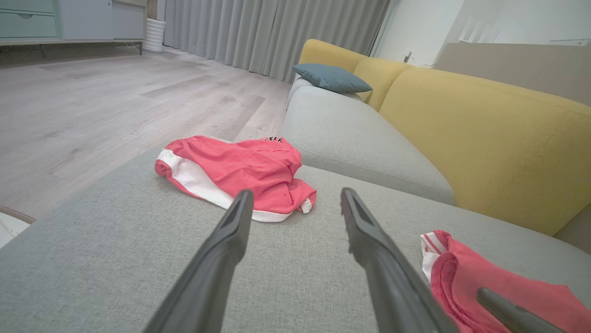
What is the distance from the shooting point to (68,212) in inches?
9.31

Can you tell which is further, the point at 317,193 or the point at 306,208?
the point at 317,193

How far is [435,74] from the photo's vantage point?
1119mm

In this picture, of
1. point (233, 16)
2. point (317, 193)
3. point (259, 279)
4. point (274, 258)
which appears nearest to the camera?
point (259, 279)

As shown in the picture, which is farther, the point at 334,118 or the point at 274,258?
the point at 334,118

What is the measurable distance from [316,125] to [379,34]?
3.112m

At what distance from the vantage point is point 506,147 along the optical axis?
2.021 ft

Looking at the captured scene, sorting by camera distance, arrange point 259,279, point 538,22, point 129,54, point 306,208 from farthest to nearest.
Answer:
point 129,54, point 538,22, point 306,208, point 259,279

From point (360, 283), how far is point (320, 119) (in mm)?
675

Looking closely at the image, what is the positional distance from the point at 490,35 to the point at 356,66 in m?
1.335

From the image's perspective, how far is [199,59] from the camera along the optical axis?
3.176 m

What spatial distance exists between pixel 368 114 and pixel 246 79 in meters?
2.185

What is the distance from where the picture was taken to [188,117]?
4.634 ft

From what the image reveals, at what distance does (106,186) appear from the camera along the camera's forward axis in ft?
0.931

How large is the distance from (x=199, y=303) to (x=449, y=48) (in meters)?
2.040

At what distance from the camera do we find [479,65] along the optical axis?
3.990 ft

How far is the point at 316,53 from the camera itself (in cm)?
266.6

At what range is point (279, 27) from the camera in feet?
10.561

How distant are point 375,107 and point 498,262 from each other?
151.8cm

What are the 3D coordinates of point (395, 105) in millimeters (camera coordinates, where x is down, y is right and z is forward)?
(-431, 607, 1366)

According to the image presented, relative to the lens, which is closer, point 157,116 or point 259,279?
point 259,279

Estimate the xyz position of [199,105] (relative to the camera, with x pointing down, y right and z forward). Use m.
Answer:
(-0.519, -0.702, 1.635)

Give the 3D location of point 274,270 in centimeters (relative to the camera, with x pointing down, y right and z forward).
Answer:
(9.5, -2.1, 22.9)
